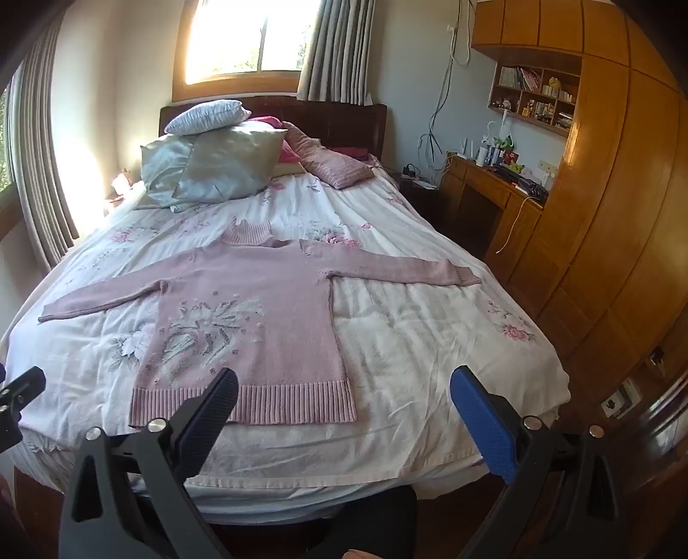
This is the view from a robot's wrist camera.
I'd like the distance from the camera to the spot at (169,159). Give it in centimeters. 93
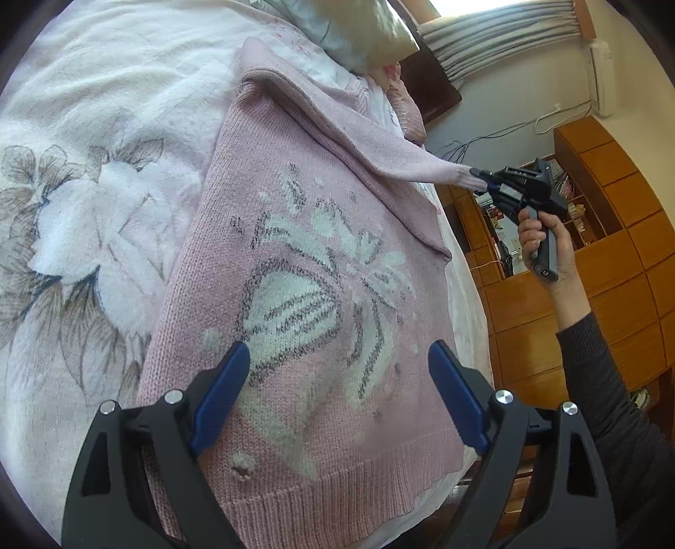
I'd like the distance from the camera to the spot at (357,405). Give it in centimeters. 18
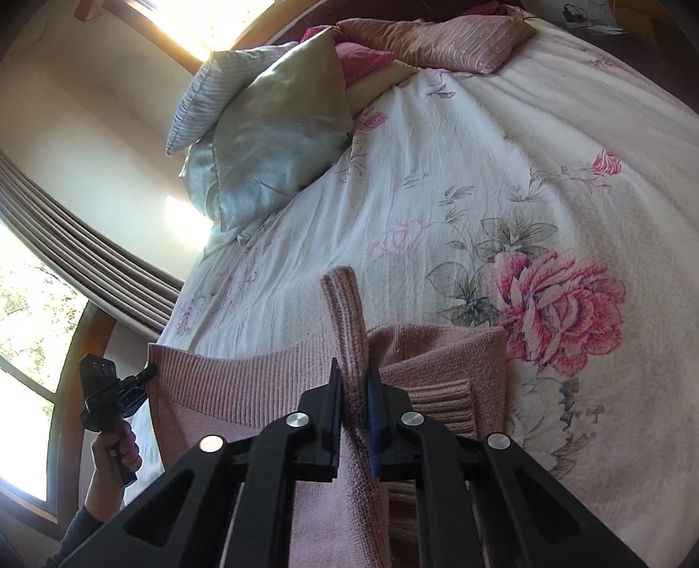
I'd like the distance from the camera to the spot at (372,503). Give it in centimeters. 9
